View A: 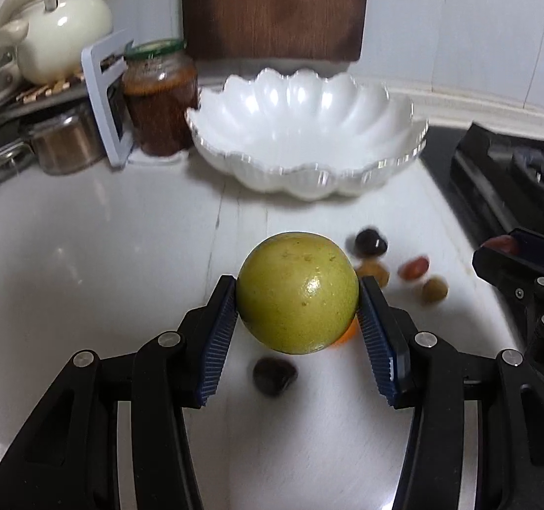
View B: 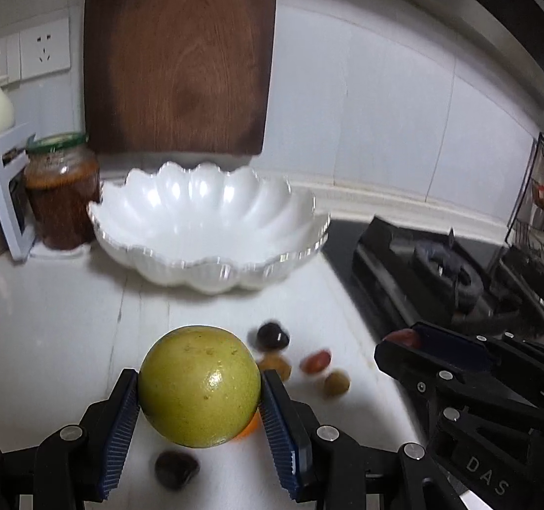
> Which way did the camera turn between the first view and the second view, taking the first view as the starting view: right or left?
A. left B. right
B
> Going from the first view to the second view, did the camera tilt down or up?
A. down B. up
B
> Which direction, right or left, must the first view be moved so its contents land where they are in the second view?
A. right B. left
B
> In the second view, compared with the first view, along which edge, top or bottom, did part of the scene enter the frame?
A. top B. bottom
A
